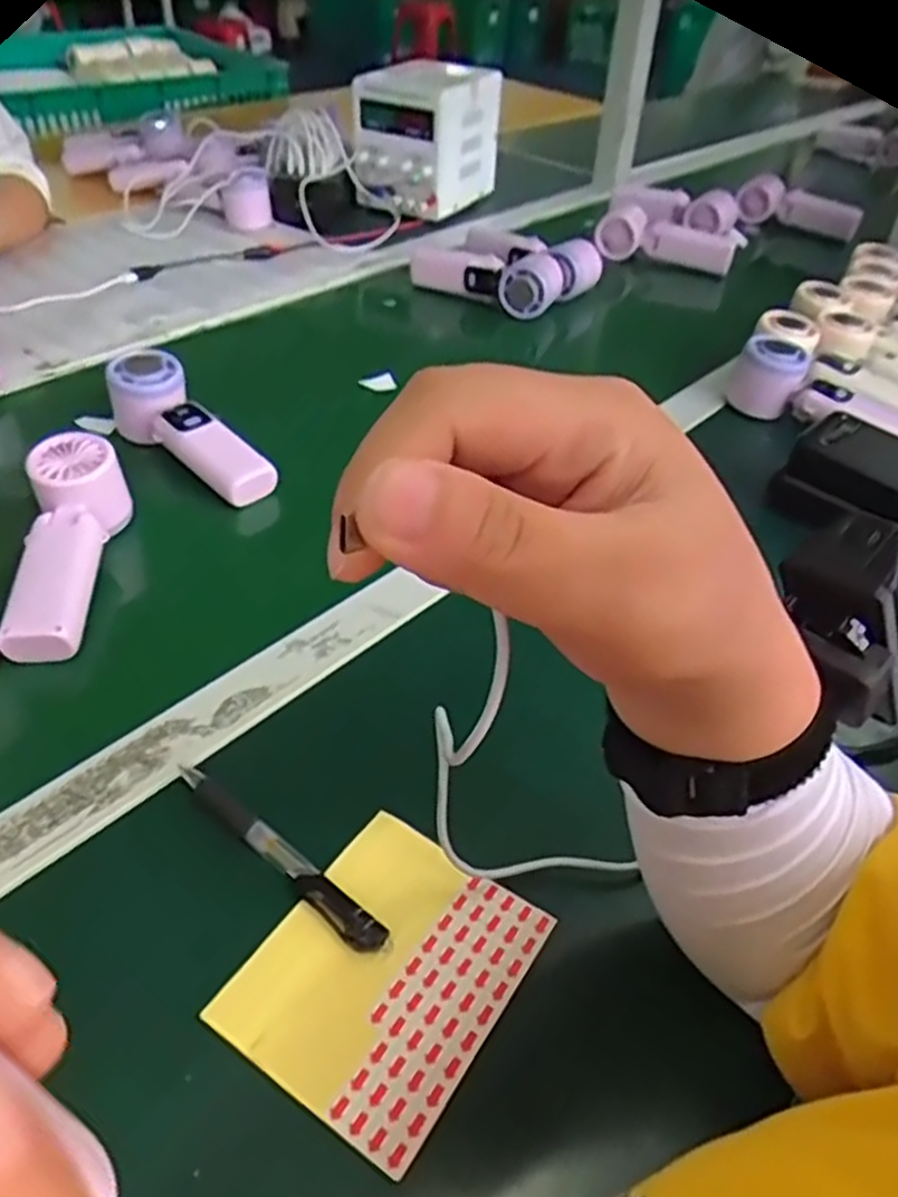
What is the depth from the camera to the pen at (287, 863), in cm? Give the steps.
Opposite edges: (179, 773), (382, 949)
True span across the line of sight: about 12.6 cm
Span in pixels = sqrt((382 - 179)^2 + (949 - 773)^2) = 269 px
Focal length: about 830 px
Depth = focal length * true span / span in pixels = 830 * 12.6 / 269 = 38.9 cm
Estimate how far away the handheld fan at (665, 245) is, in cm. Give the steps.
Opposite edges: (594, 230), (736, 250)
True span across the line of sight: about 19.0 cm
Span in pixels = sqrt((736 - 594)^2 + (250 - 230)^2) = 143 px
Depth = focal length * true span / span in pixels = 830 * 19.0 / 143 = 110.3 cm
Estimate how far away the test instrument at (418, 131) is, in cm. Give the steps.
Opposite edges: (426, 59), (426, 220)
True span across the line of sight: about 22.5 cm
Span in pixels = 220 - 59 = 161 px
Depth = focal length * true span / span in pixels = 830 * 22.5 / 161 = 116.0 cm
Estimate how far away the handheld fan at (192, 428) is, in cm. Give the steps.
Opposite edges: (114, 358), (247, 507)
True span across the line of sight: about 15.4 cm
Span in pixels = sqrt((247 - 114)^2 + (507 - 358)^2) = 200 px
Depth = focal length * true span / span in pixels = 830 * 15.4 / 200 = 63.9 cm
